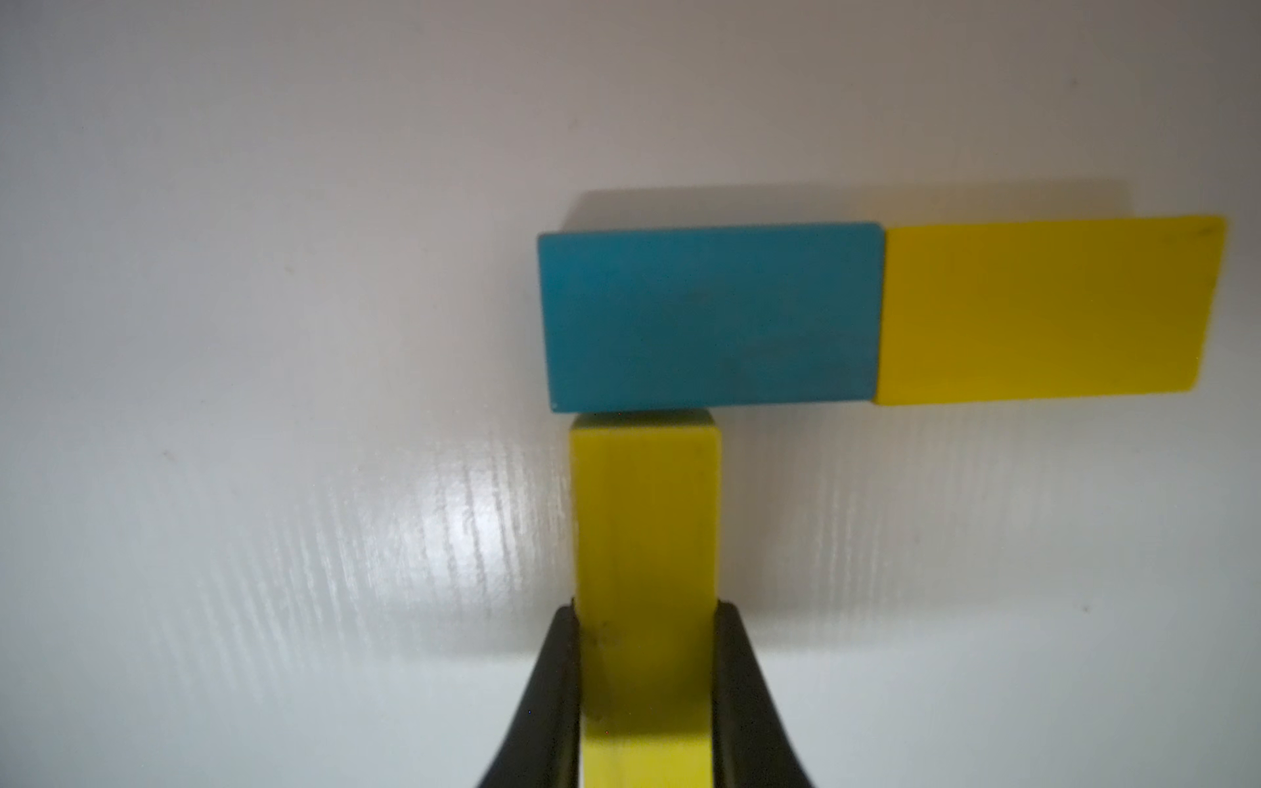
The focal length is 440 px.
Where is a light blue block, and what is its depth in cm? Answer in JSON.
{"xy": [716, 316], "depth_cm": 8.0}
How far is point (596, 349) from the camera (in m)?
0.079
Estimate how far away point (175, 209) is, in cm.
8.2
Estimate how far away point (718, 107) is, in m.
0.085
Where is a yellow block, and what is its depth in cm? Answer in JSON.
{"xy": [1039, 307], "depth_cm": 8.1}
